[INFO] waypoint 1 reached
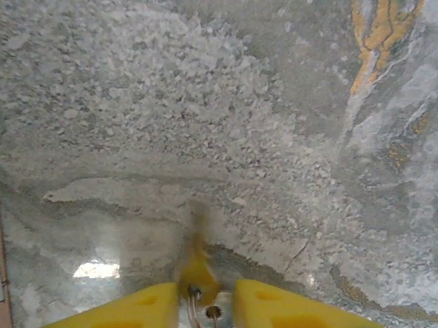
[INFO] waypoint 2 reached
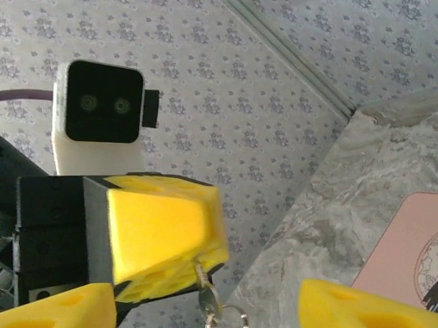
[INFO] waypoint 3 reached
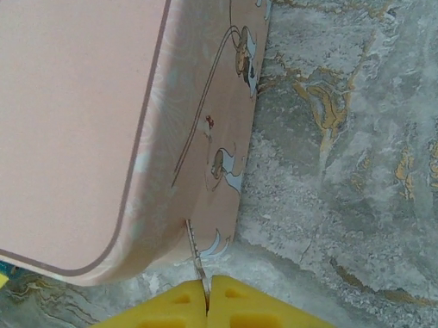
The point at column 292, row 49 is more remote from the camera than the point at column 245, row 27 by 1.3 inches.
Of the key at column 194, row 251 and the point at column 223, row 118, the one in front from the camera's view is the key at column 194, row 251.
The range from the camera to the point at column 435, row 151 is 5.5 inches.
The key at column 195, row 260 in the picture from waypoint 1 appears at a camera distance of 3.7 inches.
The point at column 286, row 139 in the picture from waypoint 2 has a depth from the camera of 35.1 inches.
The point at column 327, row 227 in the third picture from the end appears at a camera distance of 3.6 inches.
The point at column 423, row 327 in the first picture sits 3.9 inches from the camera.
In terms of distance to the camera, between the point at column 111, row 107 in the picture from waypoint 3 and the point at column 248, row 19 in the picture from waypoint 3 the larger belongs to the point at column 248, row 19 in the picture from waypoint 3.
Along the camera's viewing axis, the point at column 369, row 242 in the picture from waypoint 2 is 21.3 inches out.
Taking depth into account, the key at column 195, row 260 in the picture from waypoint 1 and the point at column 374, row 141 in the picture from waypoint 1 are 2.2 inches apart.
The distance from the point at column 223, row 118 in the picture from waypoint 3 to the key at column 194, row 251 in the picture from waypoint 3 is 1.9 inches.
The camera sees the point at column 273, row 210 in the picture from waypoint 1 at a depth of 3.5 inches.
